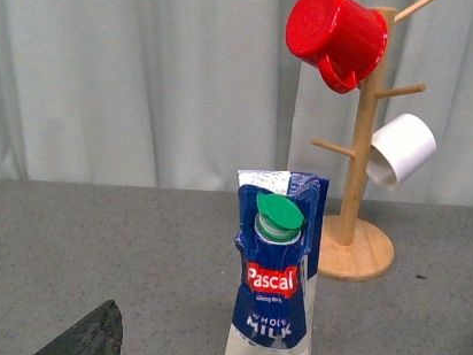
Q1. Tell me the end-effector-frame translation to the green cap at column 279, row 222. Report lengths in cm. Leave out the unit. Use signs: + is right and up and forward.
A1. -0.2, -7.3, 18.0

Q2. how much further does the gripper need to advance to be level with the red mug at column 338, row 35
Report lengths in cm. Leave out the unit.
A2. 34.3

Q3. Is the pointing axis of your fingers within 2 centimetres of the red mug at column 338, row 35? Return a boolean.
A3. False

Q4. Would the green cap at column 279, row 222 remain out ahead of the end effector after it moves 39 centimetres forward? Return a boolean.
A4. False

